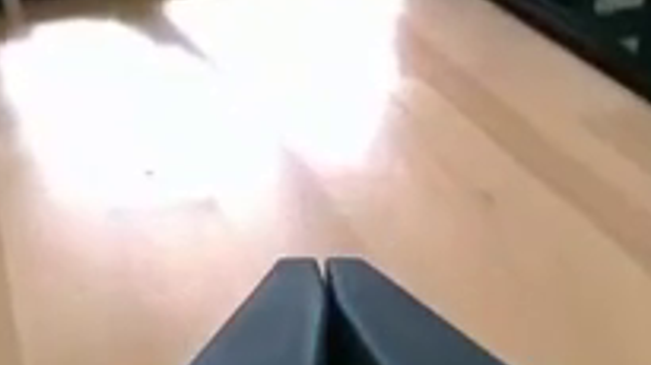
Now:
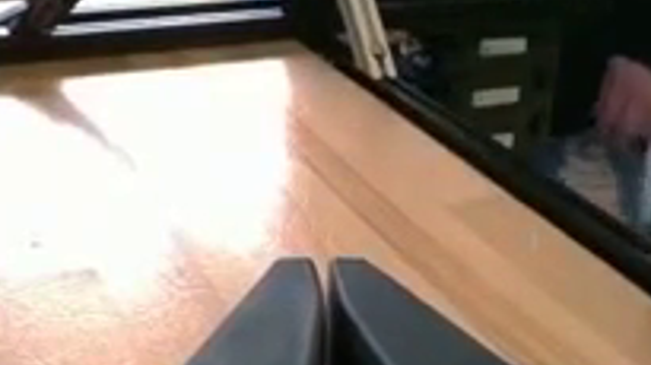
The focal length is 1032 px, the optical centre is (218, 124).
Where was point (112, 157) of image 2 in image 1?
[219, 78]
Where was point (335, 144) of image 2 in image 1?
[453, 57]
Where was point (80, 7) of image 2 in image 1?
out of view
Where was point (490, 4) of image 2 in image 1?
out of view
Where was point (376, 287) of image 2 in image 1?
on the gripper
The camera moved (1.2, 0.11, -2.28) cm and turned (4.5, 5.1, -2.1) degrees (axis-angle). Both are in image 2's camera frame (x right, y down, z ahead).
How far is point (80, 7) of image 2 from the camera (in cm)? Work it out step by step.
Match in image 1: out of view, so can't triangulate
Estimated depth ≈ 81.7 cm
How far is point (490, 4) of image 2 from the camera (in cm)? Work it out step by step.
Match in image 1: out of view, so can't triangulate
Estimated depth ≈ 88.8 cm
